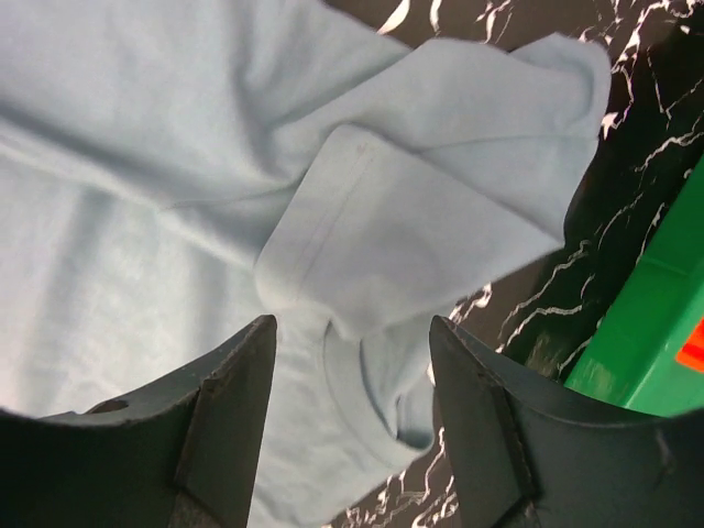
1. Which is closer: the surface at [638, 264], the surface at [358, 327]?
the surface at [358, 327]
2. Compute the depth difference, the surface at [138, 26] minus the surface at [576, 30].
roughly -2 in
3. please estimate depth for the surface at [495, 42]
roughly 9 in
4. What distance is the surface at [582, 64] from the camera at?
roughly 8 in
